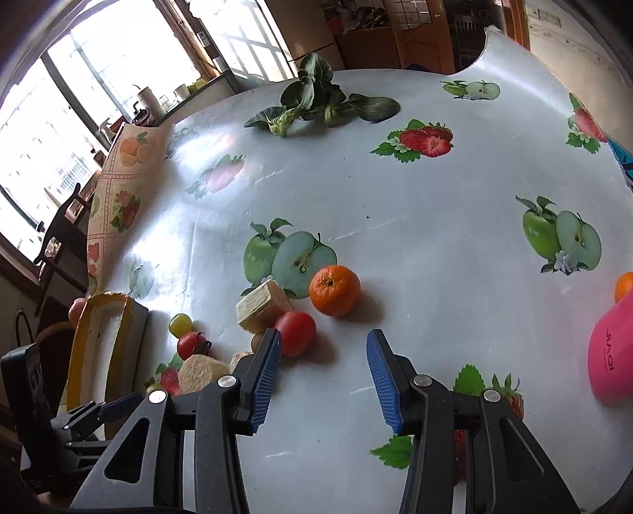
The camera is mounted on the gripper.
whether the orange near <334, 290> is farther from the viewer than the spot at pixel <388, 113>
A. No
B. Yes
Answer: A. No
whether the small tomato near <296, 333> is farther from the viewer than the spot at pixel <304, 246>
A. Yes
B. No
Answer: B. No
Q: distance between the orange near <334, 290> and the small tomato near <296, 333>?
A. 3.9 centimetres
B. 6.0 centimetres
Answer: A. 3.9 centimetres
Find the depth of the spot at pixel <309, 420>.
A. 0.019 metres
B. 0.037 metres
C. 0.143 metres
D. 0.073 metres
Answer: C. 0.143 metres
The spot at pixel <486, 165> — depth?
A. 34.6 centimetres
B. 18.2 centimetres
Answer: B. 18.2 centimetres
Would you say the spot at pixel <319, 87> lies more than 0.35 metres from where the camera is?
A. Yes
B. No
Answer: B. No
